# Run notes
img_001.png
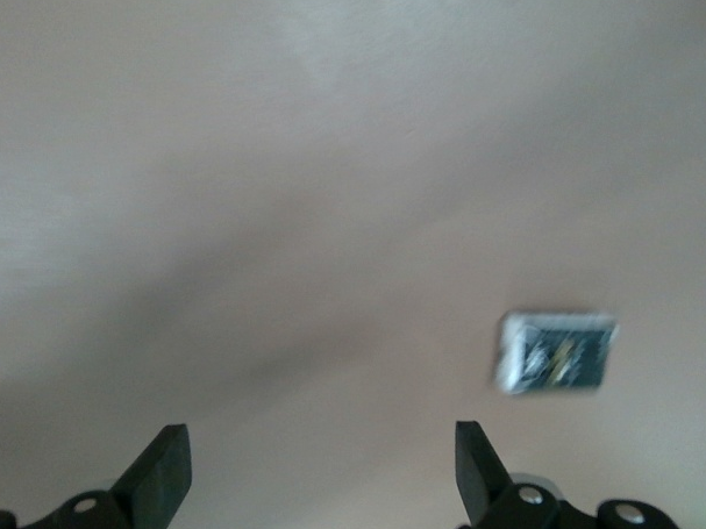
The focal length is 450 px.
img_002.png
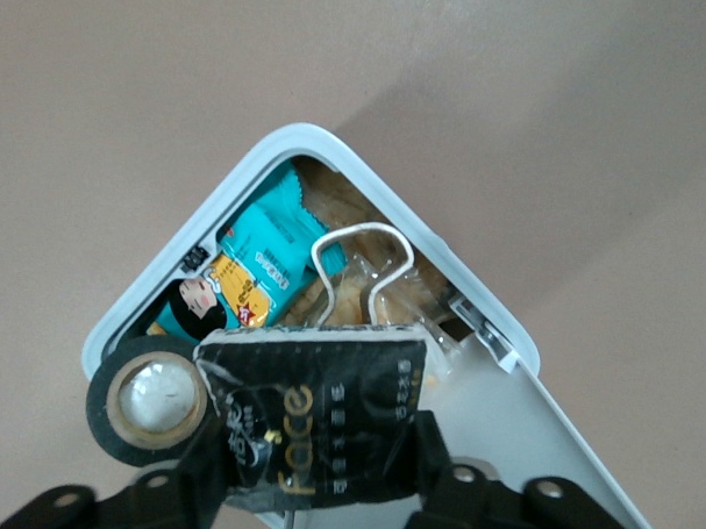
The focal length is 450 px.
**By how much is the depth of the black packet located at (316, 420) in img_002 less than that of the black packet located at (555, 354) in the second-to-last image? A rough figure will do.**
20 centimeters.

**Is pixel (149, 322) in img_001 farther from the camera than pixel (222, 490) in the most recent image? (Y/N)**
Y.

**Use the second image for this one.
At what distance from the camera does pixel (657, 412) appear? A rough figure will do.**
32 centimeters.

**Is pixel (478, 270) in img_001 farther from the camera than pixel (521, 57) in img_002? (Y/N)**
Y.

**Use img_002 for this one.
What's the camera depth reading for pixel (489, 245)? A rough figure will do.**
29 centimeters.

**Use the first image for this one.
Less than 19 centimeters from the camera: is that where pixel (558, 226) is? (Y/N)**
N.

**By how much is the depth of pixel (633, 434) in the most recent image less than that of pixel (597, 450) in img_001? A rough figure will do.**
6 centimeters.

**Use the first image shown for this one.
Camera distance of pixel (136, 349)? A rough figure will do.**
30 centimeters.

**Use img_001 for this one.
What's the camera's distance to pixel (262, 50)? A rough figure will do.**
25 centimeters.

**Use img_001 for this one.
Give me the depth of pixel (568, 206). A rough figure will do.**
31 centimeters.

